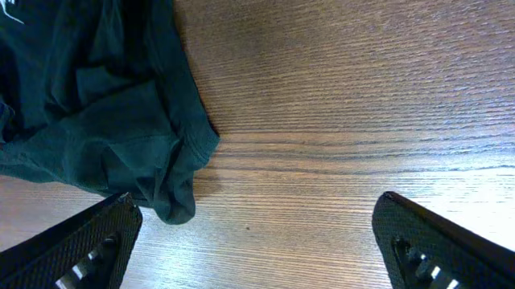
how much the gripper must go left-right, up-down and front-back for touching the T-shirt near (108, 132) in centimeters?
Left 10.1cm / up 0.4cm / forward 9.2cm
